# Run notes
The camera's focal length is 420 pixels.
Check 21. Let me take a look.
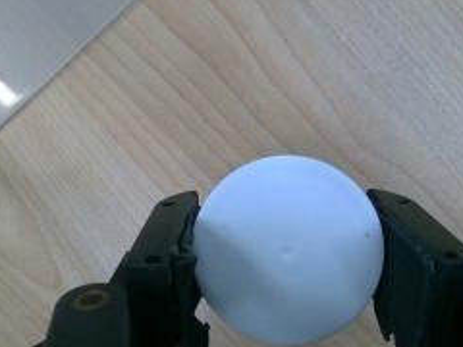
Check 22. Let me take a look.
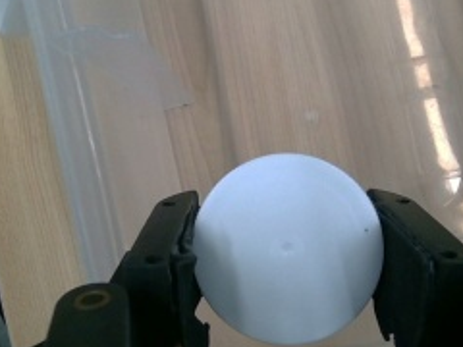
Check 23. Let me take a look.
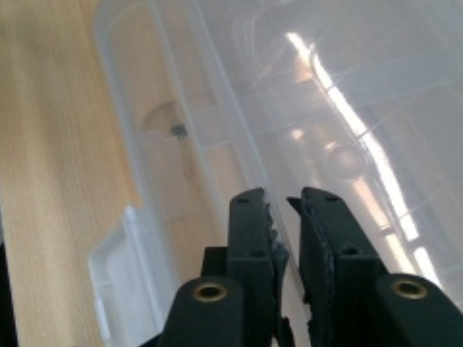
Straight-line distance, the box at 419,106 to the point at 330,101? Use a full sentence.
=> A straight line from the box at 419,106 to the point at 330,101 would be 6.6 centimeters long.
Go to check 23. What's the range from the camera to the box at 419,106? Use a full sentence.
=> The distance from the camera to the box at 419,106 comes out to 30.1 centimeters.
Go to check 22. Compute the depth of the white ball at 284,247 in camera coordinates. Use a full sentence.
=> The camera is separated from the white ball at 284,247 by 8.6 centimeters.
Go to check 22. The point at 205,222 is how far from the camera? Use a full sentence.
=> The point at 205,222 lies at roughly 8.9 centimeters from the camera.
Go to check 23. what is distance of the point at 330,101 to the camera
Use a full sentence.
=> Relative to the camera, the point at 330,101 sits at a depth of 30.1 centimeters.
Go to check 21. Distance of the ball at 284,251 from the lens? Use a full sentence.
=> Along the camera's viewing axis, the ball at 284,251 is 8.4 centimeters out.
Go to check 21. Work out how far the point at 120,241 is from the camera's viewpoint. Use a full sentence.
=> Measured from the camera, the point at 120,241 is 16.0 centimeters away.
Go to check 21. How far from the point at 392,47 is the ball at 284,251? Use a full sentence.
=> The segment joining the ball at 284,251 and the point at 392,47 has a length of 10.5 centimeters.
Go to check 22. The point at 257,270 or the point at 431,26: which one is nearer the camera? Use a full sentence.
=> Measured from the camera, the closer of the point at 257,270 and the point at 431,26 is the point at 257,270.
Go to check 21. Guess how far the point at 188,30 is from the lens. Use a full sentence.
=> The camera depth at the point at 188,30 is 15.9 centimeters.
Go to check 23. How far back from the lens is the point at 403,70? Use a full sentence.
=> The range from the camera to the point at 403,70 is 31.2 centimeters.
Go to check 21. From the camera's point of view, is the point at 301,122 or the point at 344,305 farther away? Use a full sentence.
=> Depth comparison of the point at 344,305 and the point at 301,122: the farther is the point at 301,122.
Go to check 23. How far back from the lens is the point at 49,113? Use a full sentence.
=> The camera sees the point at 49,113 at a depth of 31.7 centimeters.
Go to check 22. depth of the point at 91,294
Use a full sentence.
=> The distance between the lens and the point at 91,294 is 6.9 centimeters.
